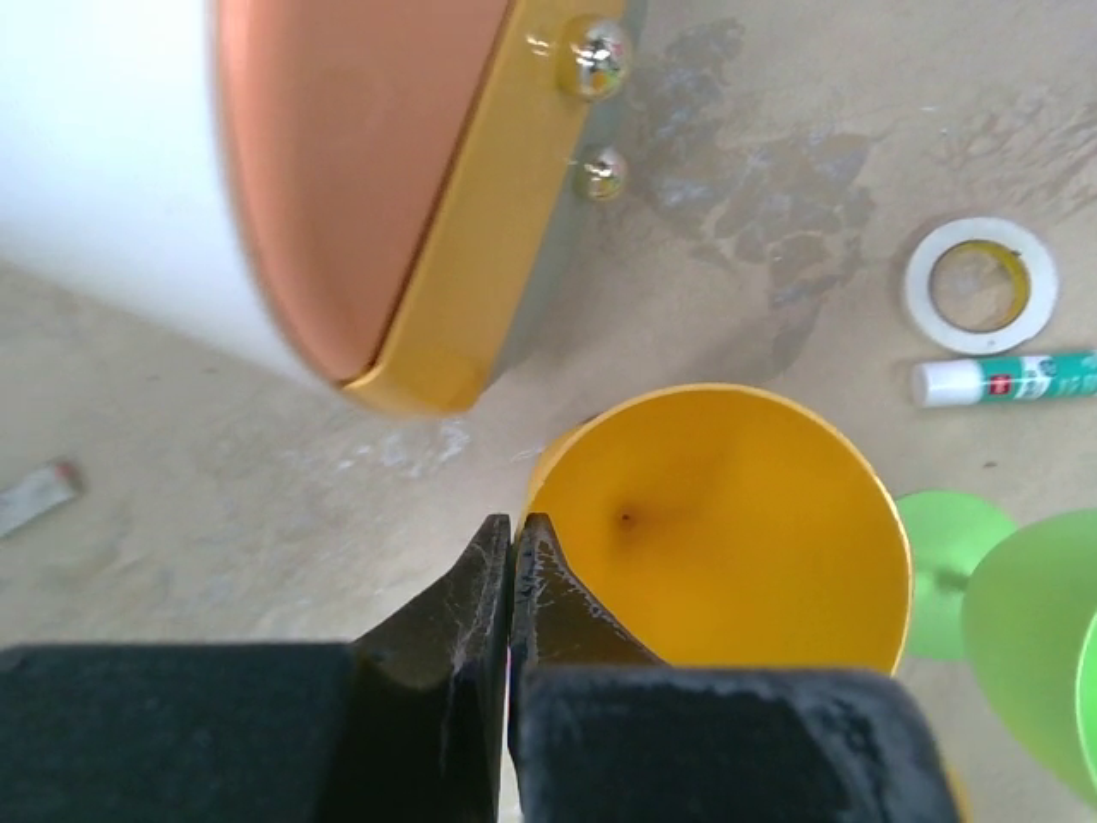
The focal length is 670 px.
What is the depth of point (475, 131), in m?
0.156
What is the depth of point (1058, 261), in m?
0.296
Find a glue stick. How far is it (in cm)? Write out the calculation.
Position in the image: (1046, 376)
Opposite edges: (1003, 358), (1006, 400)
Span in the image = √((1006 - 1003)² + (400 - 358)²) = 42 px
True span ≈ 1.8 cm
Depth = focal length · true span / span in the image = 670 · 1.8 / 42 = 28.7 cm
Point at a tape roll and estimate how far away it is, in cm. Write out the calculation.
Position in the image: (1012, 244)
Opposite edges: (905, 286), (1058, 286)
Span in the image = 1058 - 905 = 153 px
True span ≈ 6.3 cm
Depth = focal length · true span / span in the image = 670 · 6.3 / 153 = 27.6 cm
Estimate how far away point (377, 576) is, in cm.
33.0
